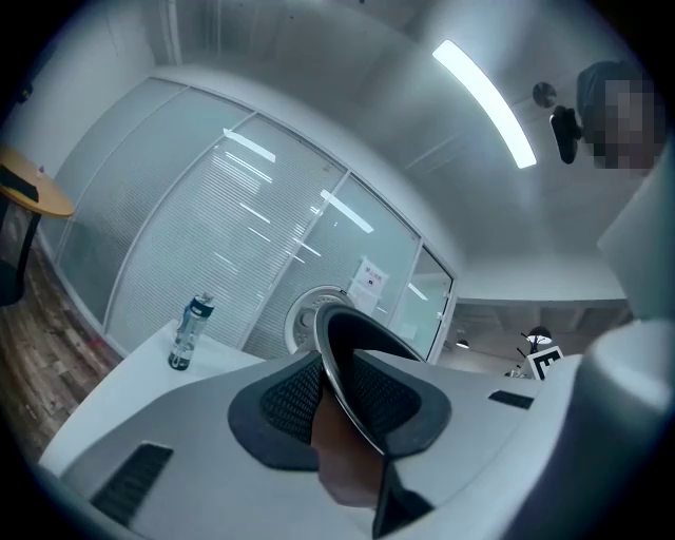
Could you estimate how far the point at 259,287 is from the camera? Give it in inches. approx. 40.5 inches
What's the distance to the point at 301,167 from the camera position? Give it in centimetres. approx. 118.7 centimetres
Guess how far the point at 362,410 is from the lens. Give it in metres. approx. 0.083 metres
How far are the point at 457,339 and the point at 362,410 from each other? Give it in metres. approx. 6.212 metres
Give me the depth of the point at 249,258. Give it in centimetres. approx. 100.9 centimetres
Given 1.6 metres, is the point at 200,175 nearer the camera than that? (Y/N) Y
